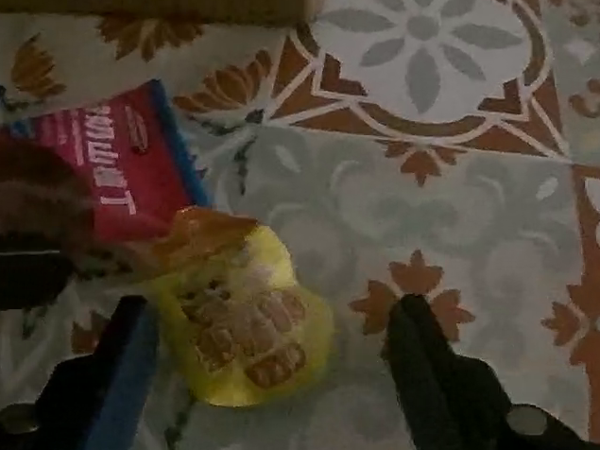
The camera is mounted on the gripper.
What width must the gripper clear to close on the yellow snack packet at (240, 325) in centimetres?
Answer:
3.1
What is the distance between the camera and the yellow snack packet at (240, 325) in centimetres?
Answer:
11.5
